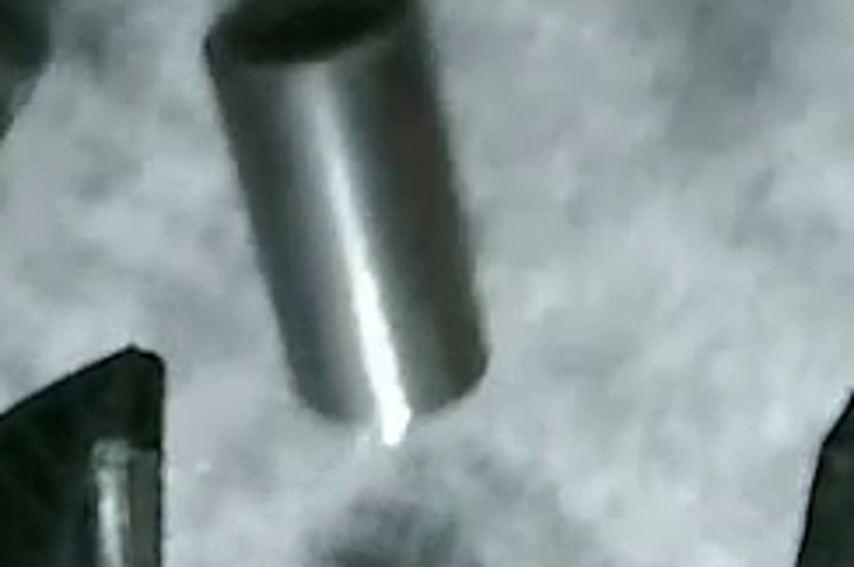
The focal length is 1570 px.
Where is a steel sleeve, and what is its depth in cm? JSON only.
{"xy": [348, 180], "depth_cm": 12.2}
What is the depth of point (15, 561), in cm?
9.9
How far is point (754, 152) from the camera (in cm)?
13.6
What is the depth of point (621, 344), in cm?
14.4
